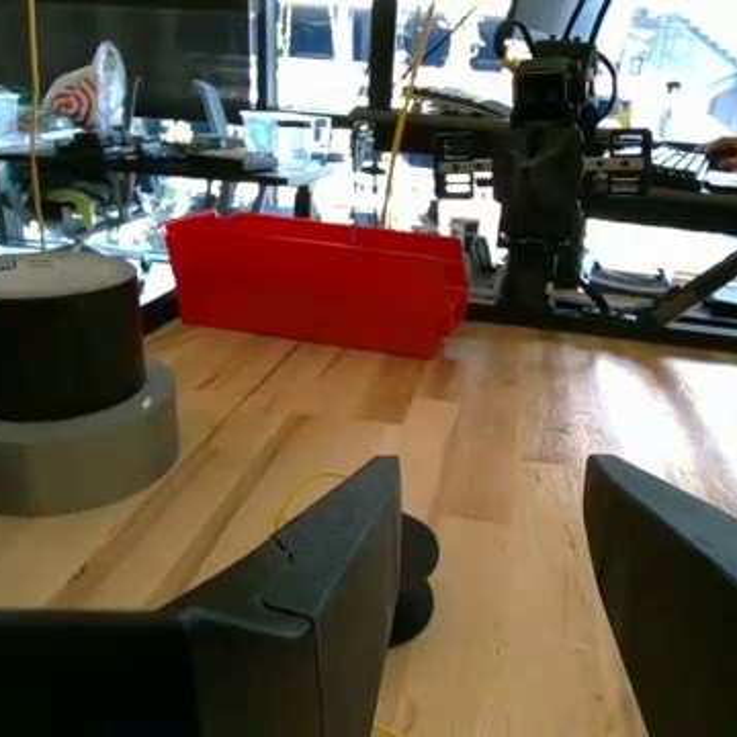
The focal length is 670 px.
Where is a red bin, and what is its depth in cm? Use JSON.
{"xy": [304, 279], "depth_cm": 64.0}
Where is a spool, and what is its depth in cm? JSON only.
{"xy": [39, 308], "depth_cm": 35.7}
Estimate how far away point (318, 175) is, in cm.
231.2
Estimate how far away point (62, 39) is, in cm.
340.3
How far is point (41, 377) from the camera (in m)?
0.371
